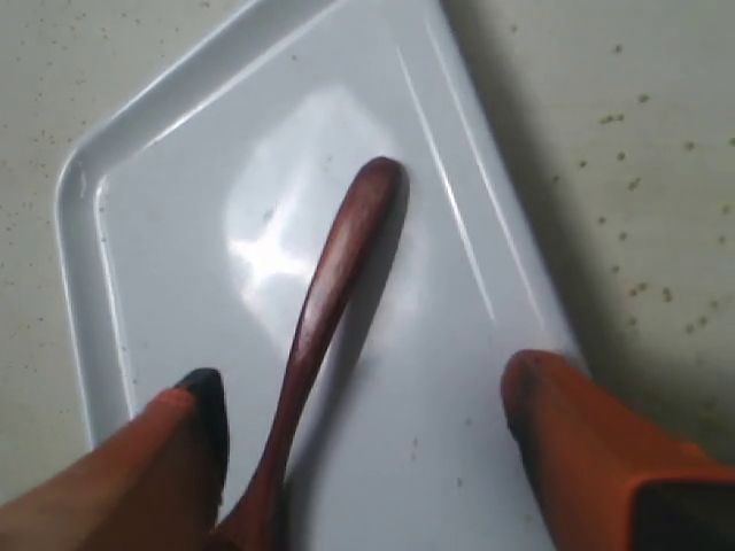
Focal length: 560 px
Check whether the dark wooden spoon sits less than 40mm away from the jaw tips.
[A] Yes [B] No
[B]
